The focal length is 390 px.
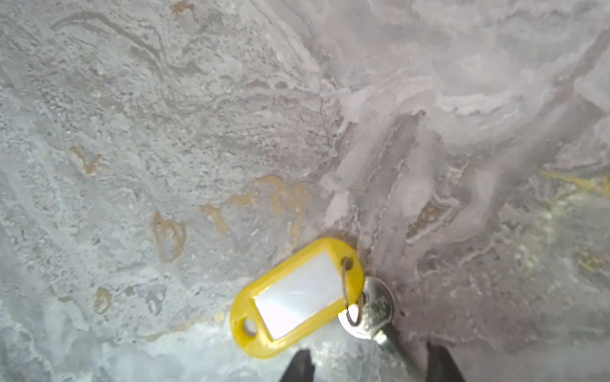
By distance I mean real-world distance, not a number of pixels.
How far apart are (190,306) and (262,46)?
0.283 ft

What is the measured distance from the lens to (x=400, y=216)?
12.1 cm

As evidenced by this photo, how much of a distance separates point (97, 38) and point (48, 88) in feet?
0.088

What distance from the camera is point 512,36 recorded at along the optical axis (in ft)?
0.346

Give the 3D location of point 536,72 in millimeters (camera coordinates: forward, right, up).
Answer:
(104, 68, 33)

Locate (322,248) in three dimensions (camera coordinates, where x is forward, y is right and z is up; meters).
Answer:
(0.126, 0.007, -0.016)

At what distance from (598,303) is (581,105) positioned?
2.08 inches

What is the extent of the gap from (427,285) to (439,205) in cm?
2.3

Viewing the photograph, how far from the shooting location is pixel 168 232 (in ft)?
0.489

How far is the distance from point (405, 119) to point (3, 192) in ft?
0.512

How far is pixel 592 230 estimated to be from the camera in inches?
4.02

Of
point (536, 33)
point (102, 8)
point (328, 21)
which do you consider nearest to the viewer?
point (536, 33)

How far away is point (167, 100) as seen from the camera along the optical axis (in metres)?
0.147

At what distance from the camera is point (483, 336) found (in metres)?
0.115

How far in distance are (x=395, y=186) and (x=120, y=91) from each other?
0.345ft

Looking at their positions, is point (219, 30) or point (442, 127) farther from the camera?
point (219, 30)

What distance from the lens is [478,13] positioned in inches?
4.27

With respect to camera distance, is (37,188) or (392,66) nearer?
(392,66)

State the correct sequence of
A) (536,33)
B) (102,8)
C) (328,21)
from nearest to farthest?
1. (536,33)
2. (328,21)
3. (102,8)

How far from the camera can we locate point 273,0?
0.430 ft

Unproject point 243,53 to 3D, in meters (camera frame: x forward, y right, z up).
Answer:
(0.136, -0.020, 0.044)

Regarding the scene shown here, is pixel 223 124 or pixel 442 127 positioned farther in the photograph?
pixel 223 124

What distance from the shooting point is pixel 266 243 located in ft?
0.448
